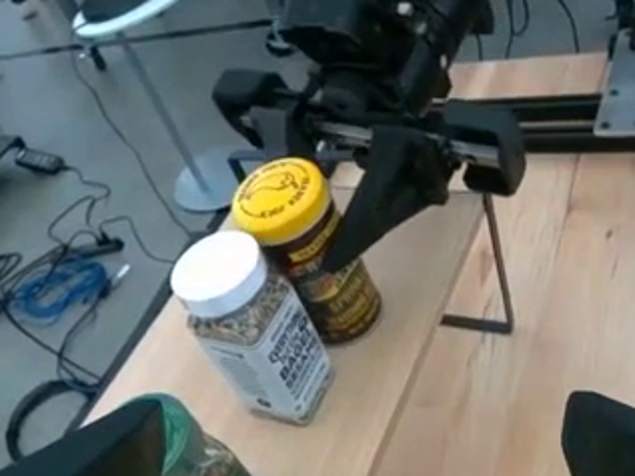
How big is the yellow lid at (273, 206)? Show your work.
True size ≈ 4.7 cm
Edges: (249, 231), (316, 165)
Apparent size = √((316 − 249)² + (231 − 165)²) = 94 px
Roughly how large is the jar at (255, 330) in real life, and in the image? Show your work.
True size ≈ 11.3 cm
Edges: (195, 243), (313, 414)
Apparent size = √((313 − 195)² + (414 − 243)²) = 208 px
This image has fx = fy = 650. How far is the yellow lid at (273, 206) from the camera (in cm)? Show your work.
Distance = focal length × true size / apparent size = 650 × 4.7 / 94 = 32.5 cm
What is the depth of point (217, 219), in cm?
216.7
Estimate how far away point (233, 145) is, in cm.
242.3
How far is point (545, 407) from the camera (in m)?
0.487
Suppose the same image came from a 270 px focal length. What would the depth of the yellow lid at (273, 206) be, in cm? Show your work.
Distance = focal length × true size / apparent size = 270 × 4.7 / 94 = 13.5 cm
